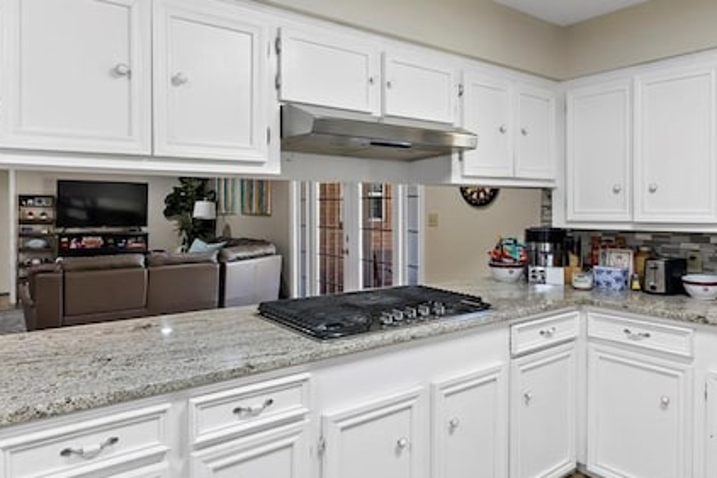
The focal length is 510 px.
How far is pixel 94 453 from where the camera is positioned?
134 centimetres

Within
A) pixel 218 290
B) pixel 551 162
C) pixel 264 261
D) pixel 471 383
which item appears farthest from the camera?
pixel 218 290

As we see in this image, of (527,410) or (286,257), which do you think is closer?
(527,410)

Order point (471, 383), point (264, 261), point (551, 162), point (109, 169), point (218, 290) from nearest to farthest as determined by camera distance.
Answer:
point (109, 169)
point (471, 383)
point (551, 162)
point (264, 261)
point (218, 290)

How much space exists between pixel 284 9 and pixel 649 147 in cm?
198

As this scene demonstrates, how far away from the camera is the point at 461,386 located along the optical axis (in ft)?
6.75

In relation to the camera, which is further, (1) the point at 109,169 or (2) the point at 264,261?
(2) the point at 264,261

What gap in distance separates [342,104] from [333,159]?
40 cm

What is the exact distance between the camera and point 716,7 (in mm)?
2301

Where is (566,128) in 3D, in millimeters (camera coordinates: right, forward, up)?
(1268, 2977, 675)

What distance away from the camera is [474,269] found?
11.9 ft

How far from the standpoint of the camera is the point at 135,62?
1.69m

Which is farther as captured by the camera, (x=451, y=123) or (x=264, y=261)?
(x=264, y=261)

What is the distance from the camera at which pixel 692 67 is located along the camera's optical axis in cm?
240

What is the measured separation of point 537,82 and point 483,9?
59cm

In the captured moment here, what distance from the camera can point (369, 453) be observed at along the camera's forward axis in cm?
183

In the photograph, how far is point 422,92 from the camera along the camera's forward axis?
2389mm

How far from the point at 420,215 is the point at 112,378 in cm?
249

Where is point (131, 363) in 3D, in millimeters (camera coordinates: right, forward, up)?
(-658, 1553, -356)

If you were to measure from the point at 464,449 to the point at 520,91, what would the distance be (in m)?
1.89

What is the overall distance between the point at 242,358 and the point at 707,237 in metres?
2.50

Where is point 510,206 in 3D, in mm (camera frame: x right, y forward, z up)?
(1042, 3404, 227)

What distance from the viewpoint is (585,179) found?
289 centimetres
